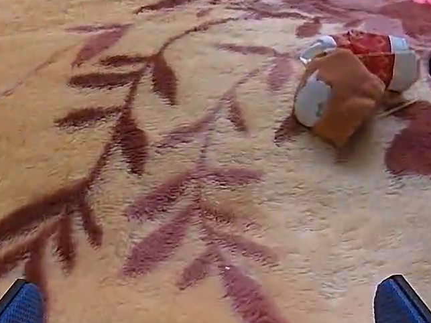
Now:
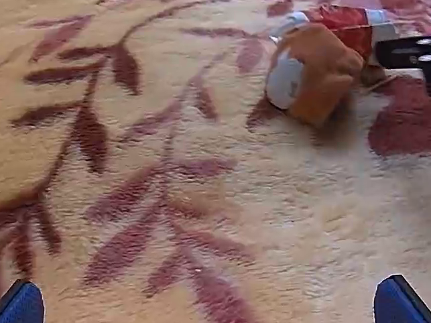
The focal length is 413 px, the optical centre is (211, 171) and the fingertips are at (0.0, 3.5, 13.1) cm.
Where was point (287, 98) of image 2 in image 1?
[313, 116]
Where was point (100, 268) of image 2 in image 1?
[138, 261]
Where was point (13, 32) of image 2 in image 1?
[53, 34]
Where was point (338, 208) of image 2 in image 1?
[354, 220]
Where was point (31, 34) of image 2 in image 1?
[72, 38]
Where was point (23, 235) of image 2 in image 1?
[66, 227]
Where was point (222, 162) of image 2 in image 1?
[251, 172]
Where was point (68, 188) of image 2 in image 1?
[109, 187]
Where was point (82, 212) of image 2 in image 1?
[122, 209]
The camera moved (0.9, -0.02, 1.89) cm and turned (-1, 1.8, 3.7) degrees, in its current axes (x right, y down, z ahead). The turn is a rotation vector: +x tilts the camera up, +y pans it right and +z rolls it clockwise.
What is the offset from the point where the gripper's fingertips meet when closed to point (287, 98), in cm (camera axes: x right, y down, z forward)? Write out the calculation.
Same point in image 1: (313, 116)
Lens distortion: small
Corrected for the turn = (313, 116) rotated by (1, -1.8, -3.7) degrees = (296, 103)
Disparity in x = 296 − 287 = 9 px, too small to triangulate
Depth ≈ 22.6 cm
Right of the camera ≈ 4.3 cm
Down from the camera ≈ -4.1 cm
From the fingertips = (right, down, depth) − fingertips = (4.3, -4.1, 22.6) − (0.0, 3.5, 13.1) = (4.3, -7.6, 9.5) cm
Would closing now pinch that exact spot? no
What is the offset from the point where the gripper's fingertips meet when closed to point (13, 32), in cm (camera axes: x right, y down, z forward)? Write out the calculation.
Same point in image 1: (53, 34)
Lens distortion: too large to triangulate
Depth ≈ 28.6 cm
Right of the camera ≈ -15.6 cm
Down from the camera ≈ -11.0 cm
From the fingertips = (right, down, depth) − fingertips = (-15.6, -11.0, 28.6) − (0.0, 3.5, 13.1) = (-15.6, -14.5, 15.5) cm
Would closing now pinch that exact spot? no
